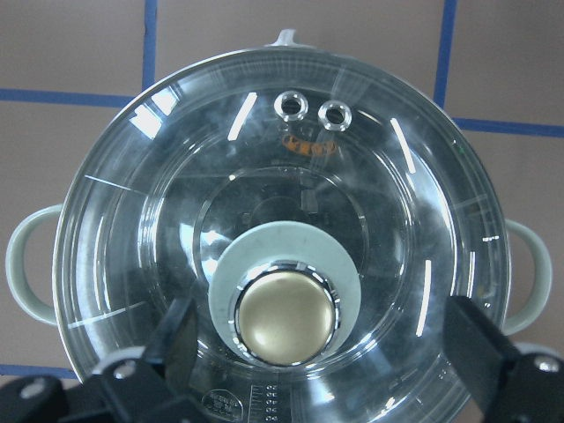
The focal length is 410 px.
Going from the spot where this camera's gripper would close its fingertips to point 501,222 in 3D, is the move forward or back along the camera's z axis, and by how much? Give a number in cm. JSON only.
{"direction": "forward", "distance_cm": 4.7}

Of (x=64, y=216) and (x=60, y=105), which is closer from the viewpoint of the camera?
(x=64, y=216)

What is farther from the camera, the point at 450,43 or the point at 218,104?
the point at 450,43

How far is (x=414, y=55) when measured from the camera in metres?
0.34

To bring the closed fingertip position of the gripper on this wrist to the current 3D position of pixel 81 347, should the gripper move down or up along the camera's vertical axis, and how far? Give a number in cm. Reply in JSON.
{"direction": "down", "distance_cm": 3.4}

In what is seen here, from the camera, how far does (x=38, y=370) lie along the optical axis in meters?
0.36

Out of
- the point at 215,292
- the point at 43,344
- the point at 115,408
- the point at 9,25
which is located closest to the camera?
the point at 115,408

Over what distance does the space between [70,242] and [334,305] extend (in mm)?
143

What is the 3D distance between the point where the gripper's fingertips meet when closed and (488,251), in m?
0.11

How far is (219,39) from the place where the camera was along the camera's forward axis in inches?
13.24

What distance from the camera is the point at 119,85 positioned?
13.34 inches

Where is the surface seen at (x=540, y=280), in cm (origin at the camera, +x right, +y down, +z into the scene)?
(14.2, 4.0, 23.2)

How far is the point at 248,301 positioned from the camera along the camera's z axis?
15.6cm

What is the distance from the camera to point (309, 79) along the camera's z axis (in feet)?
0.69

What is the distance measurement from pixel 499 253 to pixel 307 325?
0.11m

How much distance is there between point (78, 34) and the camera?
334 mm

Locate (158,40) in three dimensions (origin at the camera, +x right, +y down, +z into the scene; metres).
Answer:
(-0.107, -0.138, 0.336)

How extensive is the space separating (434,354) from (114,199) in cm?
19.2

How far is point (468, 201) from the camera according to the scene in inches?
8.25

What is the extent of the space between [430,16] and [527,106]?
11.2 centimetres

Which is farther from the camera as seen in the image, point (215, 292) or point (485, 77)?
point (485, 77)

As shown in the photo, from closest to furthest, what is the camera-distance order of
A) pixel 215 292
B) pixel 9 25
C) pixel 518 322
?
1. pixel 215 292
2. pixel 518 322
3. pixel 9 25

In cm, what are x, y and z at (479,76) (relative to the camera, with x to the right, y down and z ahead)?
(15.9, -11.2, 34.5)

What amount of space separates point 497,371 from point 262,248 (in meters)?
0.09

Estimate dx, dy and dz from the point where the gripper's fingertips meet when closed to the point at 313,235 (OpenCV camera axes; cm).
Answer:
(-0.2, -2.8, 1.0)

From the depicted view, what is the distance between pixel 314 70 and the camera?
0.679ft

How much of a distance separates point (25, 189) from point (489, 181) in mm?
351
